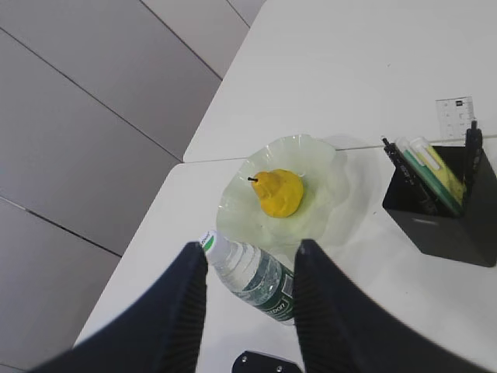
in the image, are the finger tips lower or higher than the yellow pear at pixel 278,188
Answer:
lower
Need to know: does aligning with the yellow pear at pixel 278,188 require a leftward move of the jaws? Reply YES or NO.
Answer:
NO
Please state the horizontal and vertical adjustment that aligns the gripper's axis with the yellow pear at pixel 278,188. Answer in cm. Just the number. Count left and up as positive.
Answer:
(-5.3, -17.9)
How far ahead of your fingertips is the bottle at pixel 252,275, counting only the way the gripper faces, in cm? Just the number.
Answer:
22.3
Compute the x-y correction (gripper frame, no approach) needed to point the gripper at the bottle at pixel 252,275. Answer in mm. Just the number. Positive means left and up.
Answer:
(-10, -194)
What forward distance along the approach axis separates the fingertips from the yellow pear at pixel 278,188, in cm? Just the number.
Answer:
39.5
